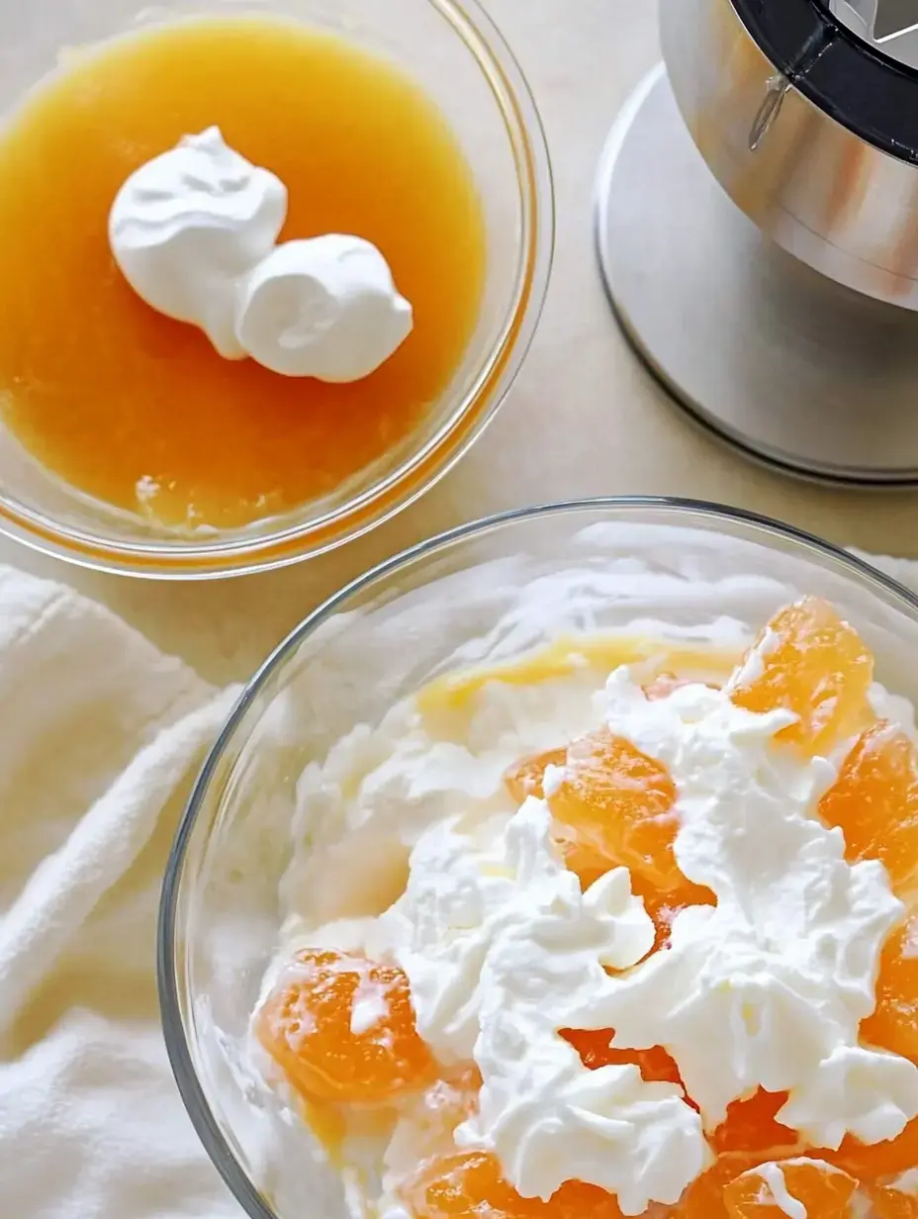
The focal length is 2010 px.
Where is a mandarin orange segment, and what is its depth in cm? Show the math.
Pixel: (613, 819)
Edges: (555, 751), (688, 904)
Size in the image = √((688 − 555)² + (904 − 751)²) = 203 px
Physical size ≈ 4.1 cm
Distance = focal length × physical size / size in the image = 2010 × 4.1 / 203 = 40.6 cm
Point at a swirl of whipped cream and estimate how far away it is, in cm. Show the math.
Pixel: (247, 273)
Edges: (124, 185), (392, 353)
Size in the image = √((392 − 124)² + (353 − 185)²) = 316 px
Physical size ≈ 7.4 cm
Distance = focal length × physical size / size in the image = 2010 × 7.4 / 316 = 47.1 cm
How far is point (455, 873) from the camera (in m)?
0.416
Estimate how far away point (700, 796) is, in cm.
40.6
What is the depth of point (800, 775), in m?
0.412
